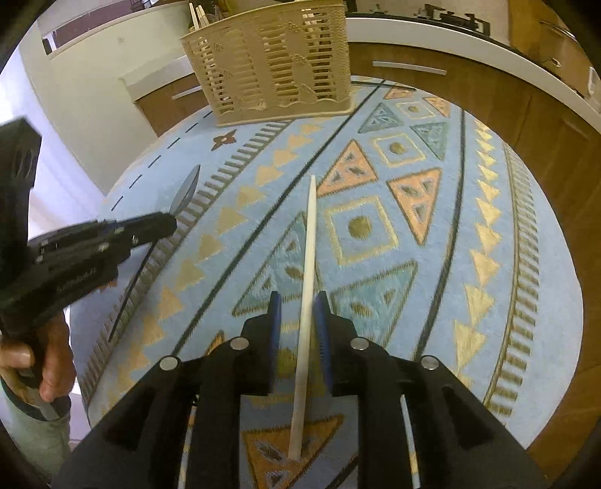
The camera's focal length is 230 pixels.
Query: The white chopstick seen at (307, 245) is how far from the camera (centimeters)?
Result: 15 cm.
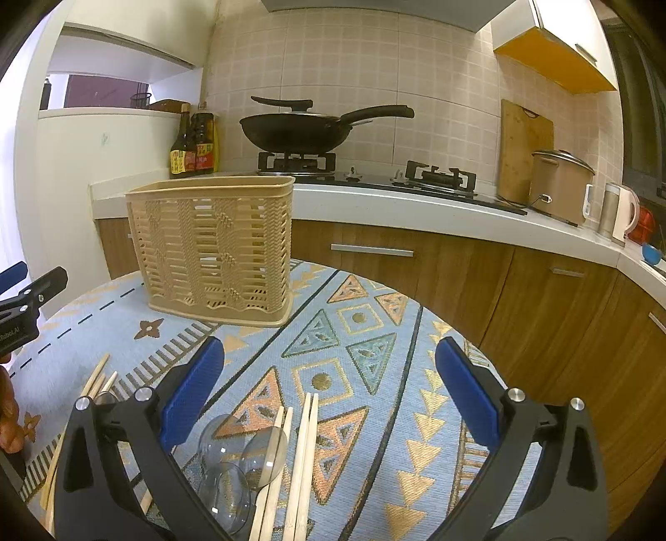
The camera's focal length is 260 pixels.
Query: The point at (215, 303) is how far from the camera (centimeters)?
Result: 25 cm.
